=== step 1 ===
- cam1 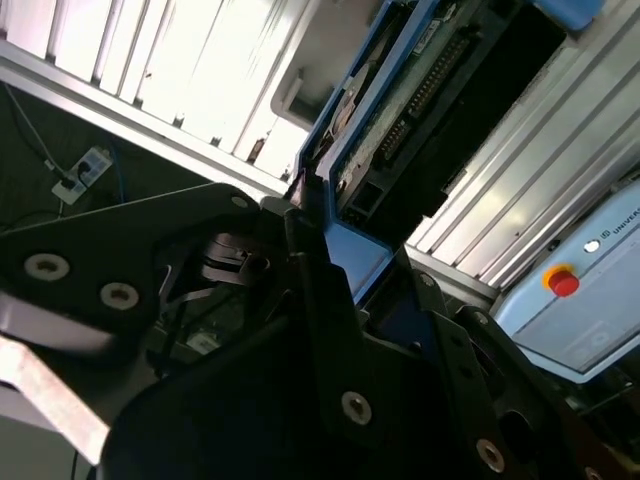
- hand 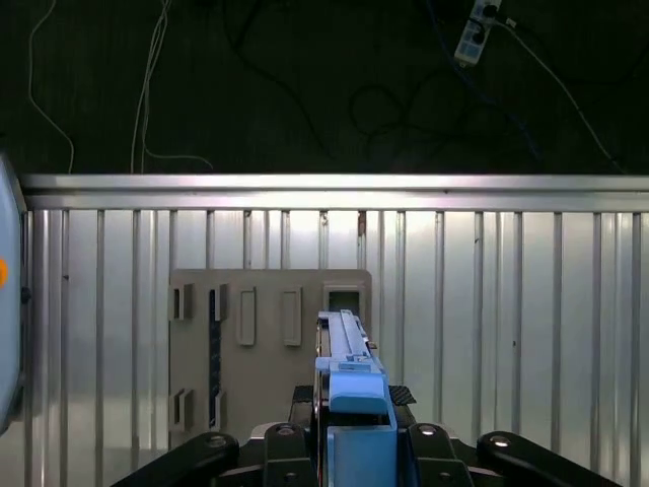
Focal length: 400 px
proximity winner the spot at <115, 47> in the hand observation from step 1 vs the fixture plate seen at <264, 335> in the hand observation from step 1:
fixture plate seen at <264, 335> in the hand observation from step 1
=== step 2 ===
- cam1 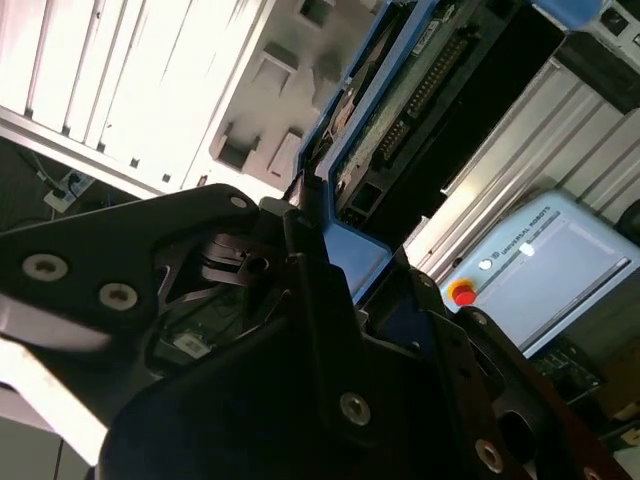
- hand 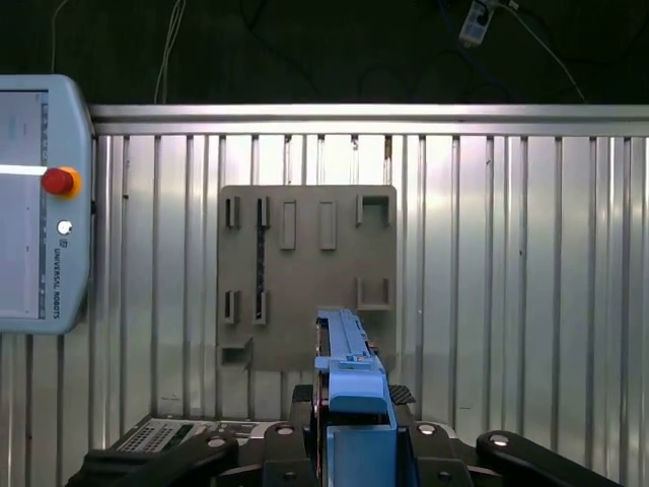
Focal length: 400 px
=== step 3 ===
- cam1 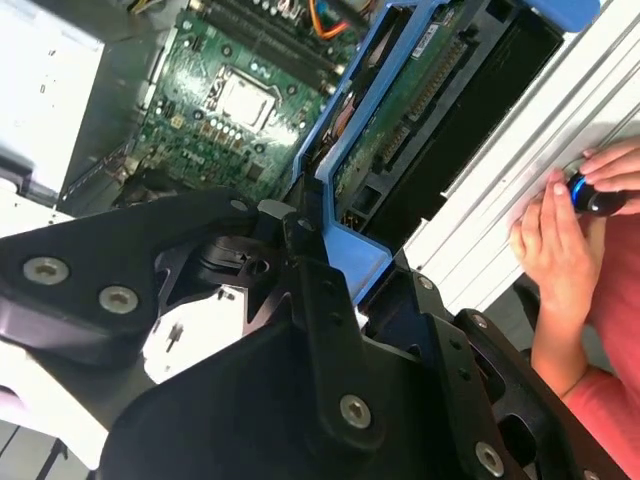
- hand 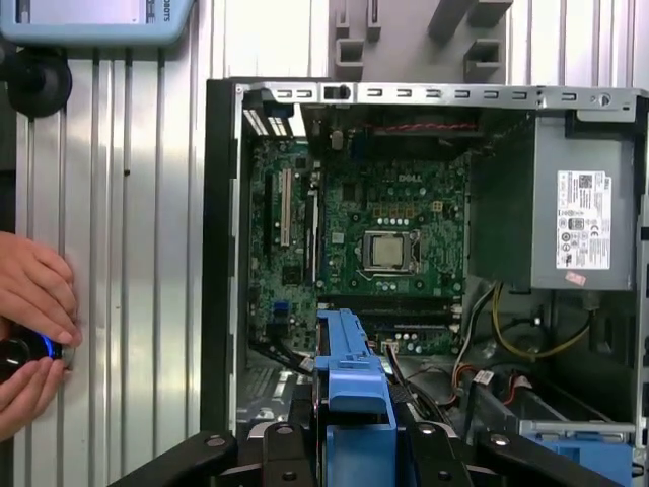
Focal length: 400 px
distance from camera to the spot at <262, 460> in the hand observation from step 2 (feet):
0.3
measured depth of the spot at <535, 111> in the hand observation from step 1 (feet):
4.0
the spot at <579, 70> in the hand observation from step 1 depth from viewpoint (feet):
4.0
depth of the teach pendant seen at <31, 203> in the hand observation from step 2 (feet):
1.5
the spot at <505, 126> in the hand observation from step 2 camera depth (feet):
1.5
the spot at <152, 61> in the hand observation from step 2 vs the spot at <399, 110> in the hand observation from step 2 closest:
spot at <399, 110> in the hand observation from step 2
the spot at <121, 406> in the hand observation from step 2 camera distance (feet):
1.6
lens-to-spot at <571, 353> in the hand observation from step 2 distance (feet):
1.5
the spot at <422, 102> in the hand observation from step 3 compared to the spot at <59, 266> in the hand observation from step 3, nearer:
spot at <422, 102> in the hand observation from step 3
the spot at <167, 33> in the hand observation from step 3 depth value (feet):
1.5
